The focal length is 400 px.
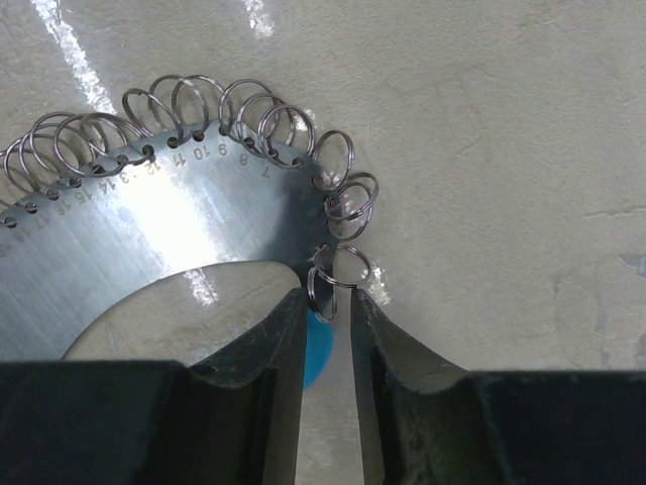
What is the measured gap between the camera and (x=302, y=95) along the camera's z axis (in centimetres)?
14.9

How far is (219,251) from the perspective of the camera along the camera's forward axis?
6.22 inches

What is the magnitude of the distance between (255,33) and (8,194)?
0.359ft

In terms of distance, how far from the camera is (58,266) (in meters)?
0.15

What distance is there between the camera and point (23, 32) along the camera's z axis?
13.6cm

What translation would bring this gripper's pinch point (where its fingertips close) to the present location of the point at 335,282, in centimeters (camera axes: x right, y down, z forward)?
(0.3, -0.4, 1.3)

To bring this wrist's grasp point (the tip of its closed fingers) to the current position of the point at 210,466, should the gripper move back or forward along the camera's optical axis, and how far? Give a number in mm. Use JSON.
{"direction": "back", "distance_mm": 101}

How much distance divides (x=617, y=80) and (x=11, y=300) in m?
0.26

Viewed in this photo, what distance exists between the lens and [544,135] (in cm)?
16.1

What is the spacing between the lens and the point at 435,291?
6.71 inches

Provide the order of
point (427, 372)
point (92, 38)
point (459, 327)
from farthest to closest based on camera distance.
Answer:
1. point (459, 327)
2. point (92, 38)
3. point (427, 372)

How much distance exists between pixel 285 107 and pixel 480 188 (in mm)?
85

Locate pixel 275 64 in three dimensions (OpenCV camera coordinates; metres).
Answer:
(-0.021, -0.068, 0.145)

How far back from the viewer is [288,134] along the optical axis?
0.15 meters

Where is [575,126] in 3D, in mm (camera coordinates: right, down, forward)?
(100, -50, 161)

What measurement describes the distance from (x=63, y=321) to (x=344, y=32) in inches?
6.19

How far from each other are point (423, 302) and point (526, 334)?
0.05 m

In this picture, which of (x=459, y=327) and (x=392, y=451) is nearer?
(x=392, y=451)

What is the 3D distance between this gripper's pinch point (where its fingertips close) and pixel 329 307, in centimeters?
1.7

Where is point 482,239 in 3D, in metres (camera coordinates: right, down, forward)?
(0.064, -0.004, 0.168)

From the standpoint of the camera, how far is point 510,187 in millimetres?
164

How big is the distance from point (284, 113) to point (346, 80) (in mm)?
27

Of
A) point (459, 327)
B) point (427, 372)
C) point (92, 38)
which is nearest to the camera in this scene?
point (427, 372)

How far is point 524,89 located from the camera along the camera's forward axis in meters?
0.16

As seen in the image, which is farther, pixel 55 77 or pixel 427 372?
pixel 55 77

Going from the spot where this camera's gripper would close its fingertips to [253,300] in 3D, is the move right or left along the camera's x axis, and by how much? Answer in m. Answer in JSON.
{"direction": "left", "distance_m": 0.030}

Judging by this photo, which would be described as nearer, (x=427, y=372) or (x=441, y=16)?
(x=427, y=372)
